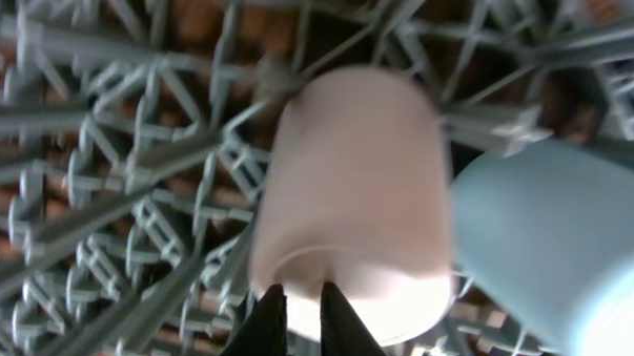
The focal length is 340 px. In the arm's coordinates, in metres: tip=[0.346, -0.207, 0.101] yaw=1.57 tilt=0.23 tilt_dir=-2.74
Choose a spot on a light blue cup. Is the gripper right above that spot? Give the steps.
Light blue cup: pixel (546, 200)
Where the gripper would land: (297, 302)
Offset right in the image: about 0.085 m
Offset up in the image: about 0.025 m
Image right, in the arm's axes = (cos(yaw), sin(yaw)) = (cos(1.57), sin(1.57)) = (0.001, 1.000)
Image up, in the arm's axes = (-sin(yaw), cos(yaw)) = (-1.000, 0.001)
Move = offset right * image right + offset up * image up = 0.085 * (0.001, 1.000) + 0.025 * (-1.000, 0.001) = (-0.025, 0.085) m
New position = tip + move = (0.346, -0.207) + (-0.025, 0.085) = (0.321, -0.122) m
Distance to move = sqrt((-0.025)^2 + 0.085^2) = 0.089 m
Lined up (within 0.02 m)? 0.089 >= 0.02, so no
